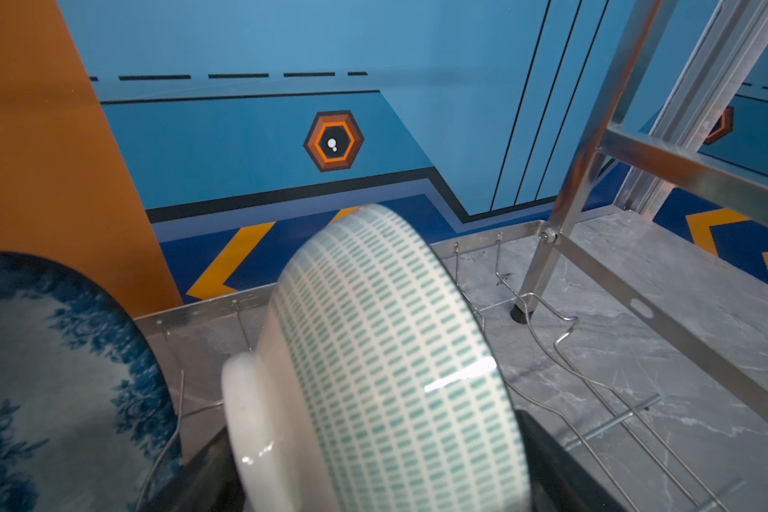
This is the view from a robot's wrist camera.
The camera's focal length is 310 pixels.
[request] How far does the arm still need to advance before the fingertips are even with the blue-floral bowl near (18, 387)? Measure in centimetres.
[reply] That'd be 1.5 centimetres.
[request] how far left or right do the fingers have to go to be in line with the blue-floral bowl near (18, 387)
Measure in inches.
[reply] 5.0 inches left, roughly.
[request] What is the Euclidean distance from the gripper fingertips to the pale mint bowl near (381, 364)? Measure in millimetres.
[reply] The gap is 44 millimetres.
